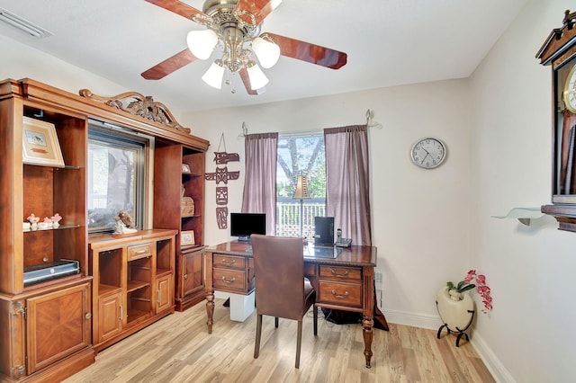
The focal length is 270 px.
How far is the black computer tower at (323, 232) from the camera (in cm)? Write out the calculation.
Edges: (324, 216), (324, 245)
Actual size ~ 31.9 cm
Size in the image = 245 - 216 = 29 px
Depth = focal length * actual size / size in the image = 270 * 31.9 / 29 = 297.0 cm
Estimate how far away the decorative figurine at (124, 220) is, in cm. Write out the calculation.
Edges: (124, 210), (124, 234)
Actual size ~ 24.7 cm
Size in the image = 234 - 210 = 24 px
Depth = focal length * actual size / size in the image = 270 * 24.7 / 24 = 277.9 cm
